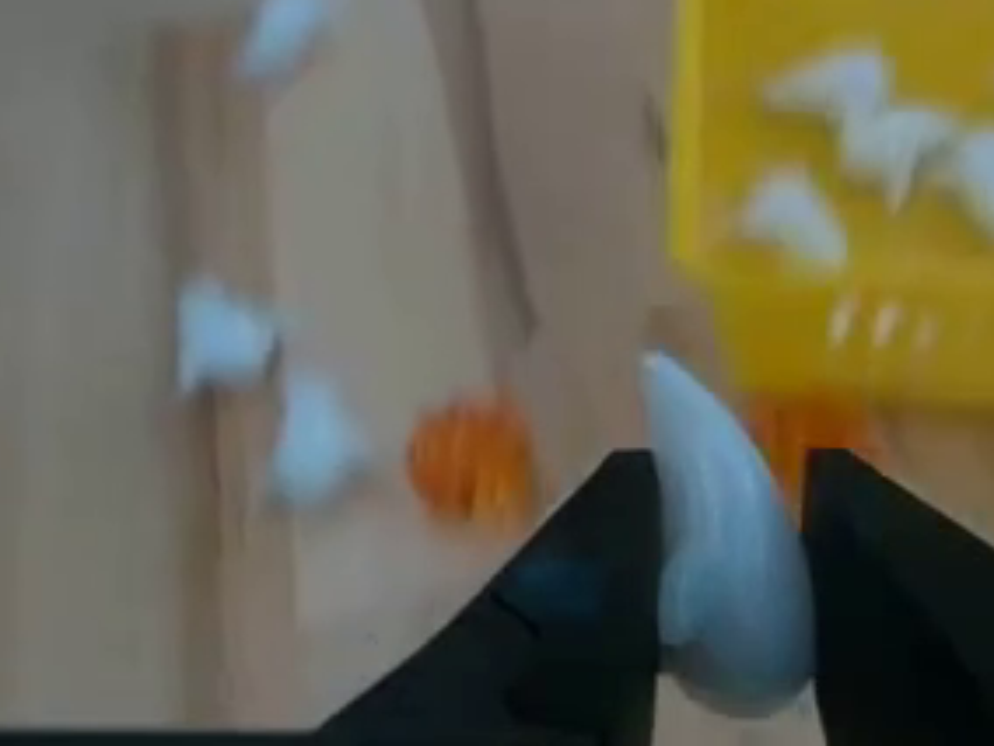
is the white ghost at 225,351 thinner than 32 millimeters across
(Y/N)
Y.

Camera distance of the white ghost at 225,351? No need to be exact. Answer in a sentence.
Looking through the camera, the white ghost at 225,351 is about 224 millimeters away.

